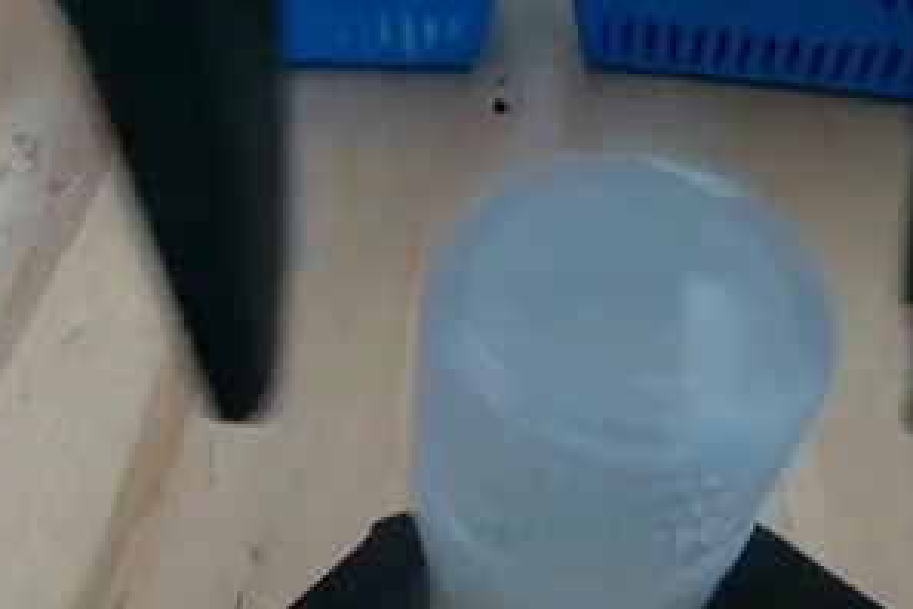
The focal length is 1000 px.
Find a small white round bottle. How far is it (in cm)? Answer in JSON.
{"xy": [616, 382], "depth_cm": 7.1}
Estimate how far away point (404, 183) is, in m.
0.276
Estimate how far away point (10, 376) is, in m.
0.231
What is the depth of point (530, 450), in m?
0.071
